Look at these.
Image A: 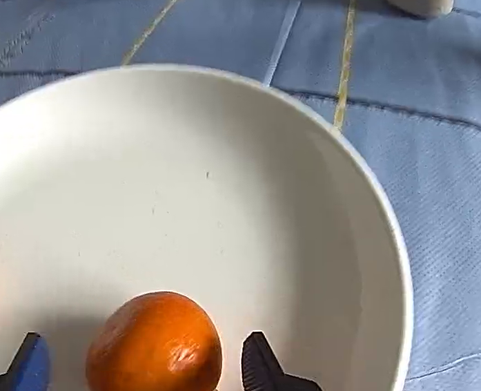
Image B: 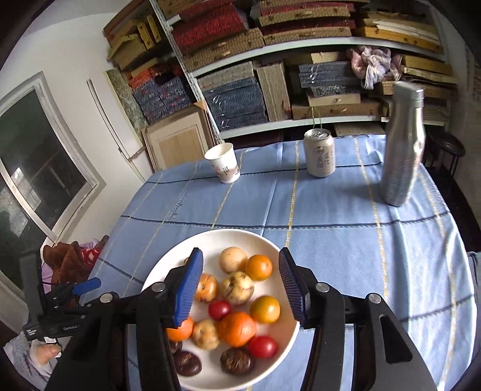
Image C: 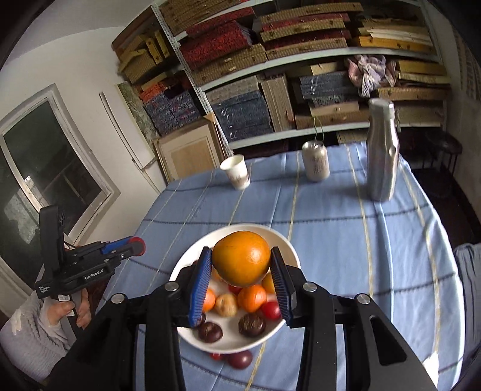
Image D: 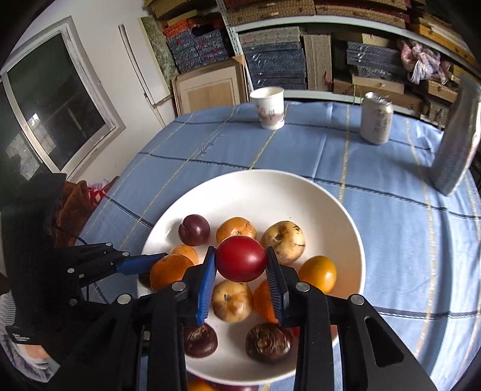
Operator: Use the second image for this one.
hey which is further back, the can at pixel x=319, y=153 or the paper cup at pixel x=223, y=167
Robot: Out of the can at pixel x=319, y=153 and the paper cup at pixel x=223, y=167, the one further from the camera is the paper cup.
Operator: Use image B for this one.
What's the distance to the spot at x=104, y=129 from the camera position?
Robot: From the look of it, the spot at x=104, y=129 is 105.4 centimeters from the camera.
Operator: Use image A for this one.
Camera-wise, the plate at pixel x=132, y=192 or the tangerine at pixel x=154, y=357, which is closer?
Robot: Of the plate at pixel x=132, y=192 and the tangerine at pixel x=154, y=357, the lower depth value goes to the tangerine.
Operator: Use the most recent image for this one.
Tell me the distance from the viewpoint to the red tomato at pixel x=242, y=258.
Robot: The estimated depth of the red tomato at pixel x=242, y=258 from the camera is 10.8 centimeters.
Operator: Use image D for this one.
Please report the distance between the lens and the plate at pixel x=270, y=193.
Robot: The plate at pixel x=270, y=193 sits 24.9 centimeters from the camera.
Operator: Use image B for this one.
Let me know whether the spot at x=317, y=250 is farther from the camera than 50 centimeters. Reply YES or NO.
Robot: NO.
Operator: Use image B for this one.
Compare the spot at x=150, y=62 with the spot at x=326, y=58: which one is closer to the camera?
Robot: Comparing the spot at x=150, y=62 and the spot at x=326, y=58, the smaller distance from the camera belongs to the spot at x=326, y=58.
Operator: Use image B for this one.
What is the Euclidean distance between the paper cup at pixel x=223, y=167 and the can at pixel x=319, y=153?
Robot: Measured point to point, the paper cup at pixel x=223, y=167 and the can at pixel x=319, y=153 are 21.6 centimeters apart.
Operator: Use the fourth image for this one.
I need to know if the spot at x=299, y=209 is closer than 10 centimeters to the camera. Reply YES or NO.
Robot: NO.
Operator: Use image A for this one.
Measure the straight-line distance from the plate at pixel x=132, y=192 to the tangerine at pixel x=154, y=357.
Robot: Going straight from the plate at pixel x=132, y=192 to the tangerine at pixel x=154, y=357 covers 11.0 centimeters.
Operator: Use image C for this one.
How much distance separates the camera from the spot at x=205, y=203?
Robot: The camera is separated from the spot at x=205, y=203 by 56.7 centimeters.
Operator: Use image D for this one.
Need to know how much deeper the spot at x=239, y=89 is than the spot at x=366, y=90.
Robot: From the camera, the spot at x=239, y=89 is more distant than the spot at x=366, y=90 by 29.1 centimeters.
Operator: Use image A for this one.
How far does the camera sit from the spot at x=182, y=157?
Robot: Along the camera's viewing axis, the spot at x=182, y=157 is 21.6 centimeters out.
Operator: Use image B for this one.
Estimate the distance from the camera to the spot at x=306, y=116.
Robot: The camera is separated from the spot at x=306, y=116 by 105.0 centimeters.
